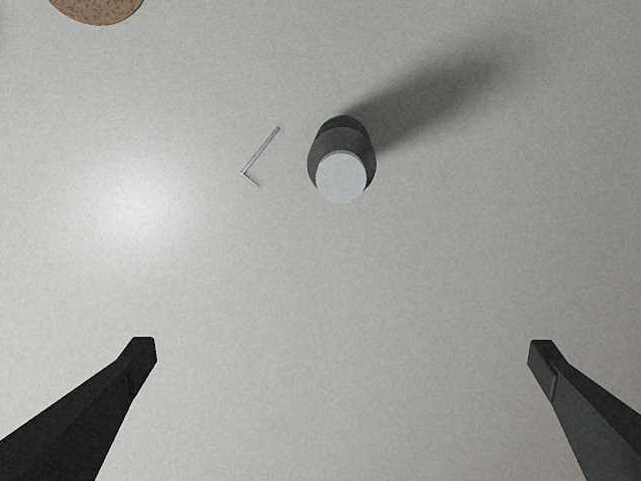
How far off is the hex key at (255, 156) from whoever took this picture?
It's roughly 17.4 inches from the lens.

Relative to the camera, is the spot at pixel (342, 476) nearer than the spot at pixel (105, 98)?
no

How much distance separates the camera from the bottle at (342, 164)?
It's 11.6 inches away.

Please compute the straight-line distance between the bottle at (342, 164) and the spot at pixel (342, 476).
Looks like 15.9 inches.

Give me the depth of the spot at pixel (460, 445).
Depth: 21.1 inches.

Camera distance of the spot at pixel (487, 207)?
Its depth is about 17.7 inches.

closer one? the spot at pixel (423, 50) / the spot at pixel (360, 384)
The spot at pixel (423, 50) sits closer.

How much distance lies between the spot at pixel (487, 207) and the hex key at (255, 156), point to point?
The distance is about 8.3 inches.

